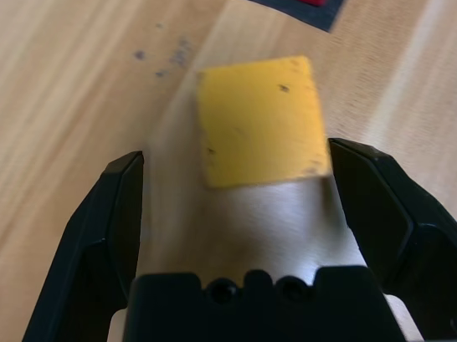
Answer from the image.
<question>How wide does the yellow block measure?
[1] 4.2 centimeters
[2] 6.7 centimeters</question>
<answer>[1] 4.2 centimeters</answer>
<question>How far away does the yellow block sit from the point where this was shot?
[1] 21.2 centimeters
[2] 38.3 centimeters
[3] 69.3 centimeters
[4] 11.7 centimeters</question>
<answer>[4] 11.7 centimeters</answer>
